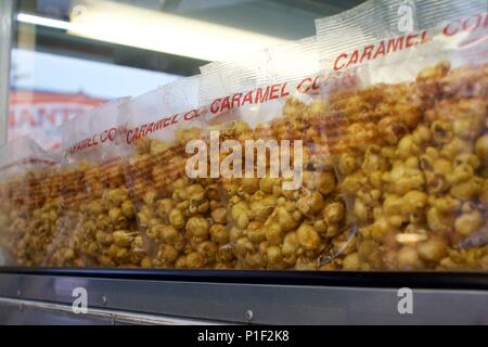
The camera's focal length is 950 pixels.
> Can u tell how long the plastic bag of caramel corn seen at x=274, y=161 is
Best guess, 27.0 centimeters.
> Grasp planning: width of the plastic bag of caramel corn seen at x=274, y=161?
Just about 14.0 centimeters.
> Camera distance of the plastic bag of caramel corn seen at x=274, y=161?
It's about 116.4 centimeters away.
